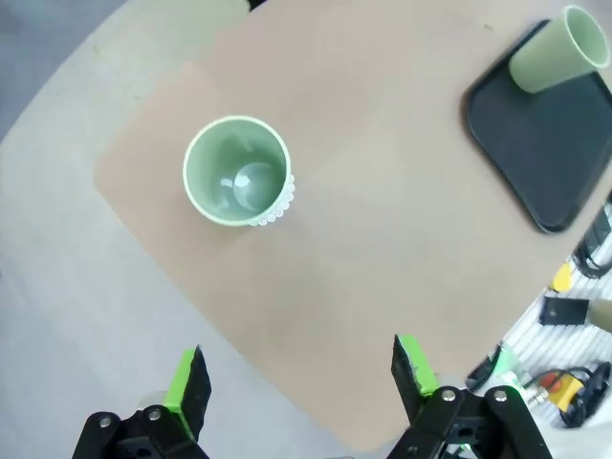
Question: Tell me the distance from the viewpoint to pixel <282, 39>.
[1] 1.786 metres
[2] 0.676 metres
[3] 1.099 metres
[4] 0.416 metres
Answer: [4] 0.416 metres

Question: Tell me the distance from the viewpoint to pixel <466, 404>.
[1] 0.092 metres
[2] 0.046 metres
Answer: [1] 0.092 metres

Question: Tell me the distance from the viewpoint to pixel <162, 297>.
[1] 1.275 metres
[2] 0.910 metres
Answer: [1] 1.275 metres

